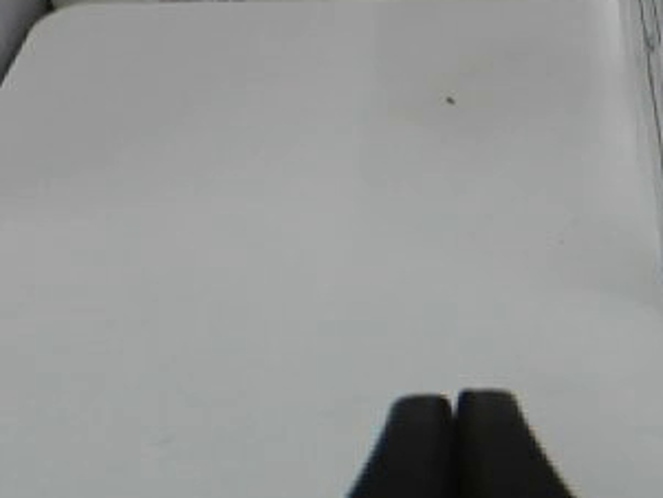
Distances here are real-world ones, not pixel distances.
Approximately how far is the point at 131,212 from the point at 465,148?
0.163 meters

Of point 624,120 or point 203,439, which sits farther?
point 624,120

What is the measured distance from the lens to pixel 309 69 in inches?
23.40

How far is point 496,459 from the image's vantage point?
0.327ft

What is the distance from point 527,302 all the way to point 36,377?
20.4 centimetres

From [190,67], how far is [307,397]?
247 mm

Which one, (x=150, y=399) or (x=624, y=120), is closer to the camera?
(x=150, y=399)

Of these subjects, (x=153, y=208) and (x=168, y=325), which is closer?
(x=168, y=325)

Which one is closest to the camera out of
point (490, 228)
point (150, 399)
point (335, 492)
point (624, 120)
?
point (335, 492)

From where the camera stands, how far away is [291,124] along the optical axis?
56.2 cm

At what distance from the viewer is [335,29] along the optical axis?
619 millimetres

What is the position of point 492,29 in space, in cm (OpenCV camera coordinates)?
(8.9, -12.2, 59.9)

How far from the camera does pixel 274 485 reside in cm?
40.6

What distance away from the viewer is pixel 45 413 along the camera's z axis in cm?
44.8

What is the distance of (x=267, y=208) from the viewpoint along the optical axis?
0.519 m

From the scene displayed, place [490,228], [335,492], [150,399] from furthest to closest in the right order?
[490,228]
[150,399]
[335,492]

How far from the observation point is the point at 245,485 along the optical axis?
408 millimetres

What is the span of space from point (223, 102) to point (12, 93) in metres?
0.118

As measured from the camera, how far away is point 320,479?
40.5 centimetres

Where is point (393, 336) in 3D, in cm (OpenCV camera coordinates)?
(2.6, 3.6, 45.1)

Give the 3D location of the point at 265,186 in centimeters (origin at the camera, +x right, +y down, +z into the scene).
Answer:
(-3.2, -3.0, 53.1)

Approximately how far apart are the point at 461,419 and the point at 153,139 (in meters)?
0.475

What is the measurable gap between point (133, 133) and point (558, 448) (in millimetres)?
288
